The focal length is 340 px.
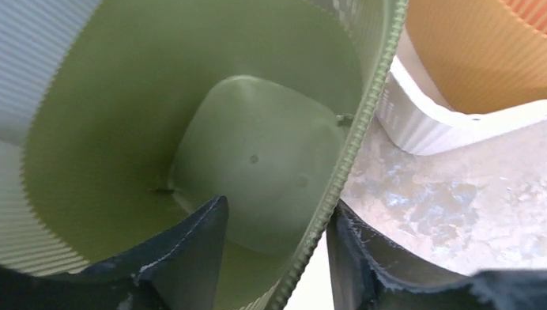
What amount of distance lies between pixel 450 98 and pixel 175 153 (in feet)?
1.022

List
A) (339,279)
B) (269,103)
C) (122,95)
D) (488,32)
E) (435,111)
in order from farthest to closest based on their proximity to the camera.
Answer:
(269,103) > (122,95) > (488,32) > (435,111) > (339,279)

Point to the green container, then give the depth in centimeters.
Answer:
[114,111], 29.7 centimeters

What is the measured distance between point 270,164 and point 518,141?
283mm

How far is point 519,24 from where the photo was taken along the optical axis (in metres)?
0.197

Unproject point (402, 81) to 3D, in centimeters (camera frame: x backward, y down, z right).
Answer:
(-21.3, -4.7, 8.3)

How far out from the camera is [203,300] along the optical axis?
10.7cm

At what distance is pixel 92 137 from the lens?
28.8 centimetres

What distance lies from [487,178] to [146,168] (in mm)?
366

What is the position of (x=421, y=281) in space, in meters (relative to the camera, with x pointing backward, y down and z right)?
(-0.062, 0.024, 0.028)

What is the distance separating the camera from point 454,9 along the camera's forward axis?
0.253 metres

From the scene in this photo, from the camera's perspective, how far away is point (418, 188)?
382 mm

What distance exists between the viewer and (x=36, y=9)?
221 mm

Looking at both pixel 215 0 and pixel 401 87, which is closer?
pixel 401 87

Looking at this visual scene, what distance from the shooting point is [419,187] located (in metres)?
0.383

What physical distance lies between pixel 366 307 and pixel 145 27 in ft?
0.898

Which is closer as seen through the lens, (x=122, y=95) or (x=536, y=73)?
(x=536, y=73)

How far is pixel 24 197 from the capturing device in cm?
23.6
